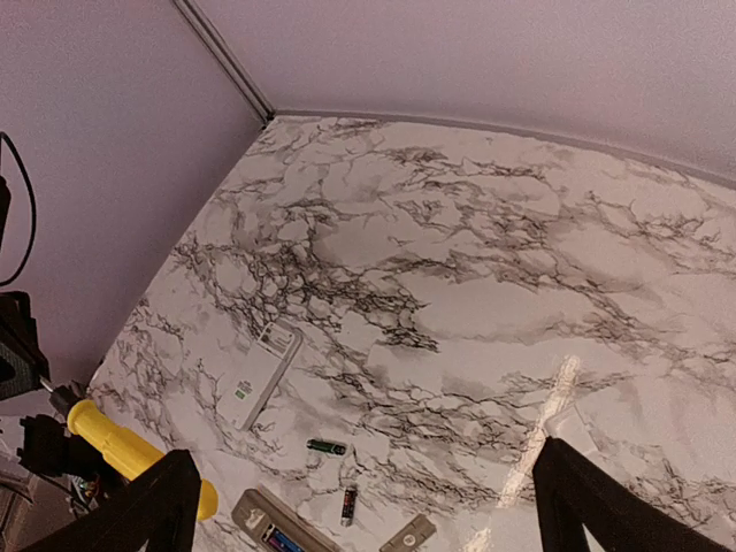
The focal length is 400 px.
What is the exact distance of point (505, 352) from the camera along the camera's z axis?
372 millimetres

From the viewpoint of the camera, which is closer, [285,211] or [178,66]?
[285,211]

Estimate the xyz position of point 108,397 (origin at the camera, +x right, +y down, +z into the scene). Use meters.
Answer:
(-0.442, 0.219, 0.582)

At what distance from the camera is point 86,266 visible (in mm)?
630

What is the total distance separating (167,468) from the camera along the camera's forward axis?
8.0 centimetres

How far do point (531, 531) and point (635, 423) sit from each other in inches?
5.29

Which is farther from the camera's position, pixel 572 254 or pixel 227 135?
pixel 227 135

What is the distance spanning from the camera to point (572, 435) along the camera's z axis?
0.304m

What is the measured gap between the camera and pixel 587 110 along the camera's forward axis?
42.5cm

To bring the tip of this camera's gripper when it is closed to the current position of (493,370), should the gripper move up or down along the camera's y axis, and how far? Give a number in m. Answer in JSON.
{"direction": "down", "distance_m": 0.045}

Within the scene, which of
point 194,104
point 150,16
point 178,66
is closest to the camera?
point 150,16

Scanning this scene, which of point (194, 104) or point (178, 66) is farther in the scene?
point (194, 104)

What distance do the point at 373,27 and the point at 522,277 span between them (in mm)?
407

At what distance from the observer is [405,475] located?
34.9 centimetres

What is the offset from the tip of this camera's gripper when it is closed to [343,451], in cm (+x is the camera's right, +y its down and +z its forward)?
(-1.9, 13.2, 28.8)

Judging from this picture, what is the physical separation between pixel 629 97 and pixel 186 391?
0.700 meters

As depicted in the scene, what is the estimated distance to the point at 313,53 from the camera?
24.31 inches

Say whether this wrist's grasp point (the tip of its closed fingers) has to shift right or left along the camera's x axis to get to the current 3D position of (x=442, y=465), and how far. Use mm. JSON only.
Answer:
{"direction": "right", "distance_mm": 76}

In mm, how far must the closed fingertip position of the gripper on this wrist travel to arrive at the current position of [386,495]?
302

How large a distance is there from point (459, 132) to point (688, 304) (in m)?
0.389

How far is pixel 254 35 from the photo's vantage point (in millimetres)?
642

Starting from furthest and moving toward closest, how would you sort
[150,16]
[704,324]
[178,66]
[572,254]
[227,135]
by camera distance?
1. [227,135]
2. [178,66]
3. [150,16]
4. [572,254]
5. [704,324]

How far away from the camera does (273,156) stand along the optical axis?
0.716 m

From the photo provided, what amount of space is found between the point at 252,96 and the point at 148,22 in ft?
0.957

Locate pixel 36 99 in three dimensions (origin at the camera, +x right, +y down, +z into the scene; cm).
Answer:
(-54.4, -29.3, 46.9)

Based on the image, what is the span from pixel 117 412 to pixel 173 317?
0.635 ft

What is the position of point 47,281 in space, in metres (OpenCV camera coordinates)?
(-0.568, 0.014, 0.571)
